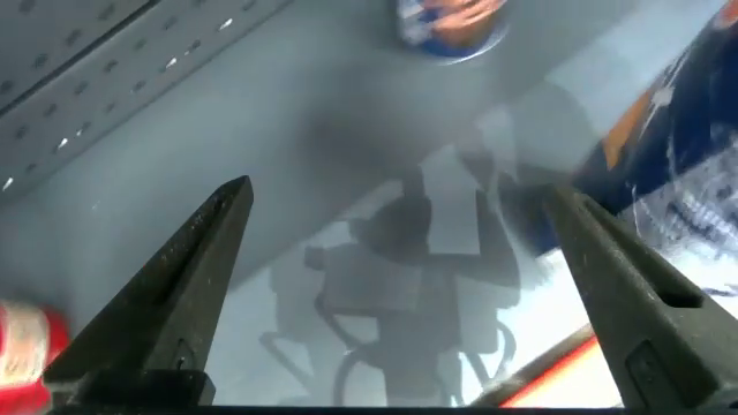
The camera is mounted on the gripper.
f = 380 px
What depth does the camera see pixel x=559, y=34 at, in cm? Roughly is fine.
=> Somewhere near 21 cm.
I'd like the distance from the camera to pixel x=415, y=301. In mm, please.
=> Estimated at 192 mm.
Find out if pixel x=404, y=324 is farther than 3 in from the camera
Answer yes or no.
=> yes
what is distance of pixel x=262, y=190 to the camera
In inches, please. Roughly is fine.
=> 9 in from the camera.
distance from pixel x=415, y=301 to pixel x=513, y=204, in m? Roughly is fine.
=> Best guess: 0.07 m.
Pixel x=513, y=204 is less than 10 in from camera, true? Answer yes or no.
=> yes
